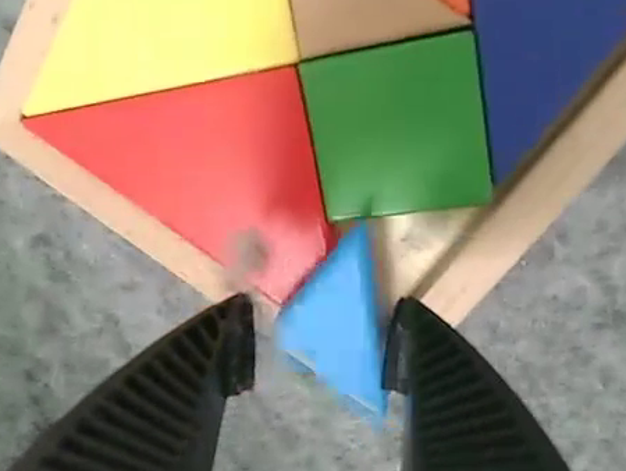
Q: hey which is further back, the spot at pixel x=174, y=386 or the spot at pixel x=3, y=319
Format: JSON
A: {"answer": "spot at pixel x=3, y=319"}
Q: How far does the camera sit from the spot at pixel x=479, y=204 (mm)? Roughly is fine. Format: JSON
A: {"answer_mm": 134}
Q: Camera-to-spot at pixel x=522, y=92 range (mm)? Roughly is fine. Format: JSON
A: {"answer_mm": 126}
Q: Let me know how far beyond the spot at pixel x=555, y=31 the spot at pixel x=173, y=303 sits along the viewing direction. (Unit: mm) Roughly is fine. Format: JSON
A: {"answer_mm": 53}
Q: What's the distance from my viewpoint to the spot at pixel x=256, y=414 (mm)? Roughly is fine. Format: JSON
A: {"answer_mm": 180}
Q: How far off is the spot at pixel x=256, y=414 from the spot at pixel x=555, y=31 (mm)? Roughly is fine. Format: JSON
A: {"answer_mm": 125}
